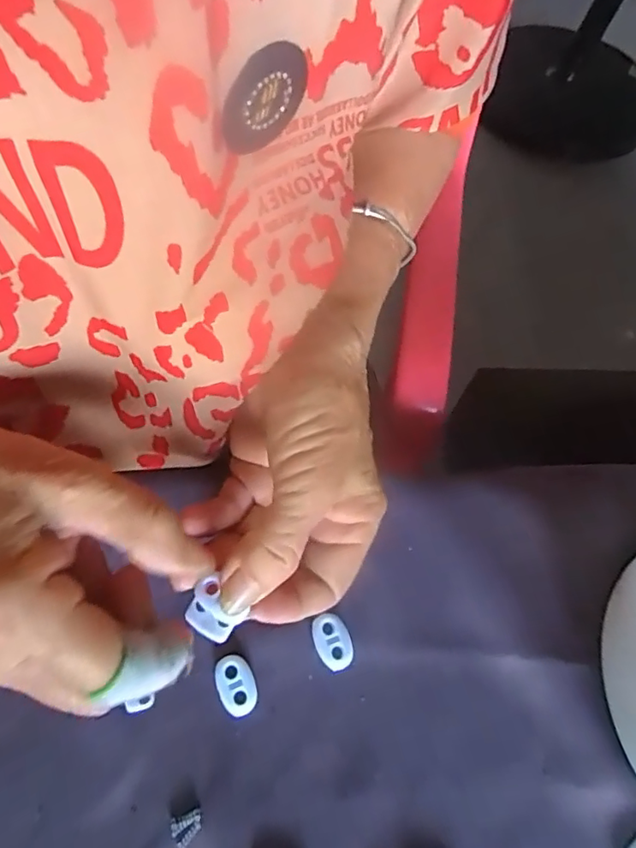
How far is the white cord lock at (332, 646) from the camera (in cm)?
24.1
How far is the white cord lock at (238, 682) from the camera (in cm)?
23.2
